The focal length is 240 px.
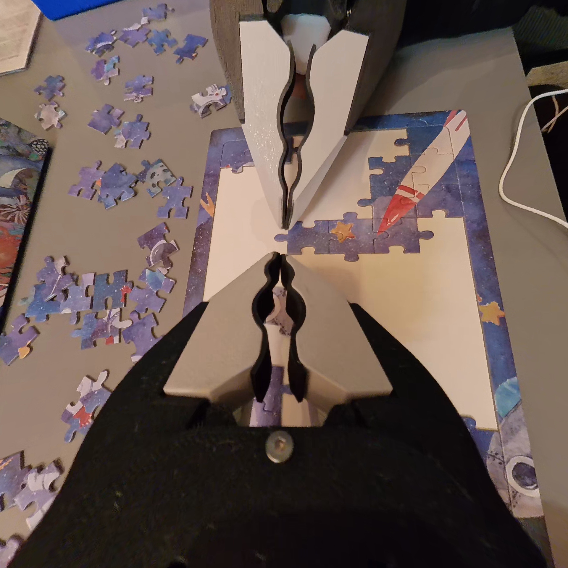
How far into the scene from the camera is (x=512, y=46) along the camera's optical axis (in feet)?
0.666

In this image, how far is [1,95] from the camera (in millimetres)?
280

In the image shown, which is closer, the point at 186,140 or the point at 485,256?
the point at 485,256

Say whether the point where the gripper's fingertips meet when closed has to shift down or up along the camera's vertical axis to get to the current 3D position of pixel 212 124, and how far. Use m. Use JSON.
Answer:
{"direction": "up", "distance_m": 0.137}

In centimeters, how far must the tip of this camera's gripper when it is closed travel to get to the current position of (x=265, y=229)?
5.0

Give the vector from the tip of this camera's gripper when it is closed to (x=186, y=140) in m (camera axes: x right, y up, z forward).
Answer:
(-0.092, 0.122, 0.073)

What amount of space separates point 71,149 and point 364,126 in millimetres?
287

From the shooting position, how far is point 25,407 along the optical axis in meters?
0.176

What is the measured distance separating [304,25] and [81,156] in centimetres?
23.9

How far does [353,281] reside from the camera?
169mm

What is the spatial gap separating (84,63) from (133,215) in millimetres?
228

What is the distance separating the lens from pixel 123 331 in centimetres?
18.2

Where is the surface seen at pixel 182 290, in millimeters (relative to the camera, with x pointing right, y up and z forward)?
(-79, -5, 186)

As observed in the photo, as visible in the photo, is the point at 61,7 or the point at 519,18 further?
the point at 61,7

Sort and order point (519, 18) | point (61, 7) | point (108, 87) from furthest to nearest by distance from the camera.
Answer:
point (61, 7) > point (108, 87) > point (519, 18)

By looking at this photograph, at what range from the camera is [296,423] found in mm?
150

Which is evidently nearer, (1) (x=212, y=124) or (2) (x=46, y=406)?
(2) (x=46, y=406)

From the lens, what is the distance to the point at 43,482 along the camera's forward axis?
159 mm

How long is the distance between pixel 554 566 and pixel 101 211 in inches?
14.85

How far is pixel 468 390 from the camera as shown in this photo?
143 mm

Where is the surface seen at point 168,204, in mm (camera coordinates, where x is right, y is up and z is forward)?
(-100, 69, 207)

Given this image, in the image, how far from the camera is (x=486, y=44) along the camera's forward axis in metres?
0.207

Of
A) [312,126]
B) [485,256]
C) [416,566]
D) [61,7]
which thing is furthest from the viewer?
[61,7]

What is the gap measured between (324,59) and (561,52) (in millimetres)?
356

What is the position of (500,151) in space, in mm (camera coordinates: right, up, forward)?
(164, 101, 181)

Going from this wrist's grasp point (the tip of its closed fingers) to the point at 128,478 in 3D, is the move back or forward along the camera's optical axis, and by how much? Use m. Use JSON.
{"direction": "back", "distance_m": 0.107}

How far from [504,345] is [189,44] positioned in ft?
1.306
